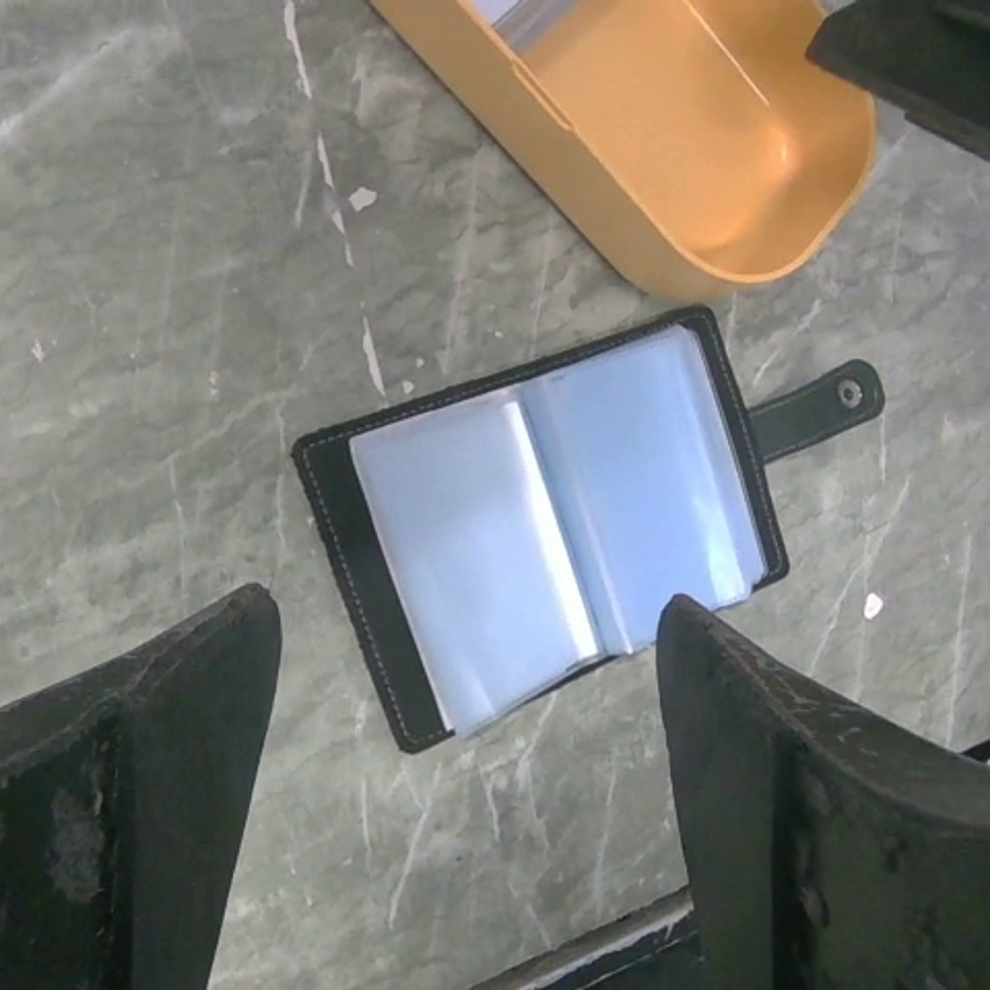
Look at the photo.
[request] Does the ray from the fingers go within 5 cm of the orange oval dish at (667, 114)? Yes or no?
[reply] No
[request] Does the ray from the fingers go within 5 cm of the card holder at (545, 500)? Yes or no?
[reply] No
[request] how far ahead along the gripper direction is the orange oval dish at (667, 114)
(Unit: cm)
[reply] 22.5 cm
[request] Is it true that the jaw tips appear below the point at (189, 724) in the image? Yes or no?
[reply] No
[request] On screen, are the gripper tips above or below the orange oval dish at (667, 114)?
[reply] Below
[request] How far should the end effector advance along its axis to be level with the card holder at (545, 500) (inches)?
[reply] 4.0 in
